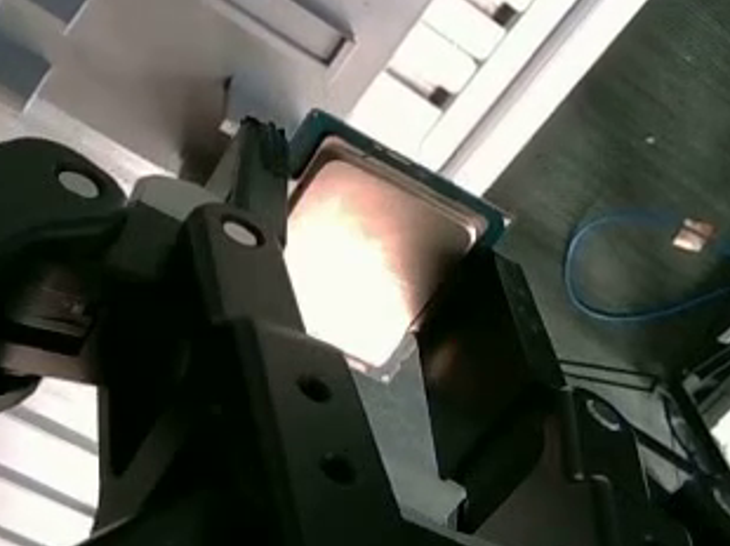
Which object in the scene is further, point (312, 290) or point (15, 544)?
point (15, 544)

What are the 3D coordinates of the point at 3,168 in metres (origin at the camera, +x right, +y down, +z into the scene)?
(-0.041, -0.012, 0.103)

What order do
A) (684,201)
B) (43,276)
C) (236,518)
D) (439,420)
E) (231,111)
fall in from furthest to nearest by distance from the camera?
(684,201) → (231,111) → (439,420) → (43,276) → (236,518)

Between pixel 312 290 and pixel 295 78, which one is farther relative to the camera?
pixel 295 78

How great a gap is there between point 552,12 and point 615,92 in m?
0.972

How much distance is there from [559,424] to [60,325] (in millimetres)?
63

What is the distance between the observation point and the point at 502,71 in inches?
14.80

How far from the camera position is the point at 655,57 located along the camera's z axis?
4.156 feet

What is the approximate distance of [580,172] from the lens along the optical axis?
4.428 feet

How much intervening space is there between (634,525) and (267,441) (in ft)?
0.140

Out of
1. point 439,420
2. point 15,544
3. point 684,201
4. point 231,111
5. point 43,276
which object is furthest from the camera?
point 684,201

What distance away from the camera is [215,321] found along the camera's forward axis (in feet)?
0.314

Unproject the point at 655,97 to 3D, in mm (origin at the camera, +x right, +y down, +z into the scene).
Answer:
(392, -237, 1296)

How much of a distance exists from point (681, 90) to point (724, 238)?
0.257 meters

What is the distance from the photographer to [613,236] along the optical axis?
1.412 metres

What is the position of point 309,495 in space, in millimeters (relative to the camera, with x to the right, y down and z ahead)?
(-5, 18, 76)

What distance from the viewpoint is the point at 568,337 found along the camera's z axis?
1506 mm

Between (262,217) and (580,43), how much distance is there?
281mm

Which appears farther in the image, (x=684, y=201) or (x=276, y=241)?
(x=684, y=201)

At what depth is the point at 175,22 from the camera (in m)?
0.349

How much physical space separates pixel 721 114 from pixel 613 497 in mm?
1319

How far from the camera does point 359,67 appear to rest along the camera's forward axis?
1.192 ft

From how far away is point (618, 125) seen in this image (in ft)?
4.316
